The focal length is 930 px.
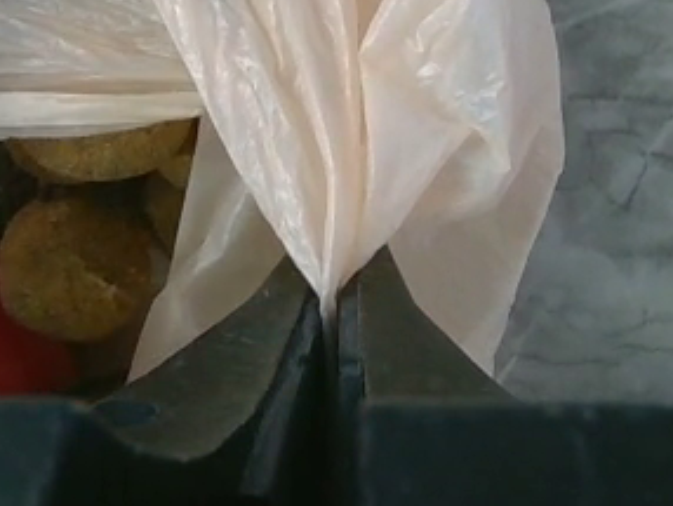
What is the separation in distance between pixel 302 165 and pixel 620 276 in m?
0.096

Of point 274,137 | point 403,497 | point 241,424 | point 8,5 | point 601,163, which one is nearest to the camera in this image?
point 403,497

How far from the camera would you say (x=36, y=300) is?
0.571ft

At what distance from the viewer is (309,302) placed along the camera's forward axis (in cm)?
11.1

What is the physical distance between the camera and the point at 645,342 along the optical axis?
0.647 ft

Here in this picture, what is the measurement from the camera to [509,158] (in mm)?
141

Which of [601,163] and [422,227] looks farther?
[601,163]

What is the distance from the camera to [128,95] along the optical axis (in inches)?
6.24

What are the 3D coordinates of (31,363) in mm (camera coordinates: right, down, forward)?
(-59, 21, 187)

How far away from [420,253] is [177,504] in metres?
0.099

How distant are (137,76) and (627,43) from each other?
0.103 meters

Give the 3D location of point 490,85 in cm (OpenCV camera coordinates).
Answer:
(2.3, -2.5, 13.8)

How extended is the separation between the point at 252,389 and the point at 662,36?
5.57 inches

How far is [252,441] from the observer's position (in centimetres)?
6.8

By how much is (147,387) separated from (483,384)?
30mm

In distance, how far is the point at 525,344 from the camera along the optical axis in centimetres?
20.5

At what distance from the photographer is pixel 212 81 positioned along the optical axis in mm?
135

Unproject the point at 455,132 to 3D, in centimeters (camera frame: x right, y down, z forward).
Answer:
(1.8, -1.8, 13.7)

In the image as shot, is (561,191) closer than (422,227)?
No

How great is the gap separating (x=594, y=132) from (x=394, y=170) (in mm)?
81

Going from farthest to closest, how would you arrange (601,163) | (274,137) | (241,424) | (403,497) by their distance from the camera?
(601,163), (274,137), (241,424), (403,497)

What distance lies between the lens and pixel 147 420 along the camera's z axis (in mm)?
76

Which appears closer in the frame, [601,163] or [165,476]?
[165,476]
